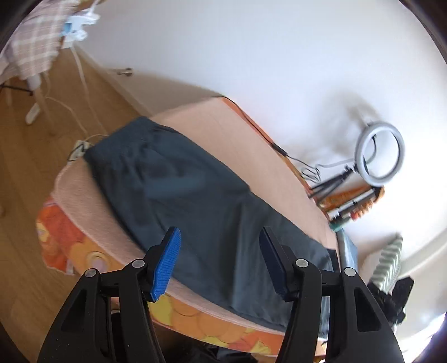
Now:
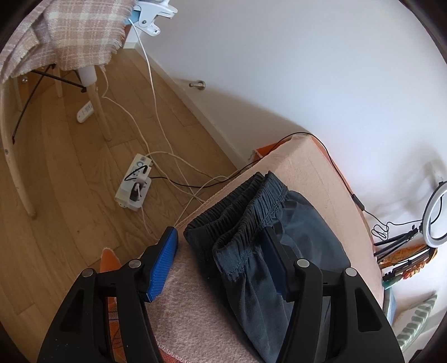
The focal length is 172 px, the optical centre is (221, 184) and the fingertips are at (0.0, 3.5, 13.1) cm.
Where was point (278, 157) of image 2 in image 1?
[174, 111]
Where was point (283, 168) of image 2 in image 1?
[172, 118]
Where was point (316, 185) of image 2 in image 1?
[213, 130]
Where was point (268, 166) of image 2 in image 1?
[160, 117]
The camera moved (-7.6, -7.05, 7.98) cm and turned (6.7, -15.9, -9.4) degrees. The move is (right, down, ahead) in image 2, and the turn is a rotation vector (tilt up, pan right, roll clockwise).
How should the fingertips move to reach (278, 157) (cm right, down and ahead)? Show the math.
Match in image 1: (174, 111)
Lens distortion: too large to triangulate
Depth by eye ~ 26.0 cm
Right of the camera ~ 9.1 cm
Down from the camera ~ -4.2 cm
Offset = (right, down, depth) - fingertips = (9.1, -4.2, 26.0) - (0.0, 3.5, 13.1) = (9.1, -7.7, 12.9) cm
Between the fingers? no
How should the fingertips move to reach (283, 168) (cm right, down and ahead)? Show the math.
Match in image 1: (172, 118)
Lens distortion: too large to triangulate
Depth by eye ~ 23.6 cm
Right of the camera ~ 8.8 cm
Down from the camera ~ -2.3 cm
Offset = (right, down, depth) - fingertips = (8.8, -2.3, 23.6) - (0.0, 3.5, 13.1) = (8.8, -5.8, 10.5) cm
Between the fingers? no
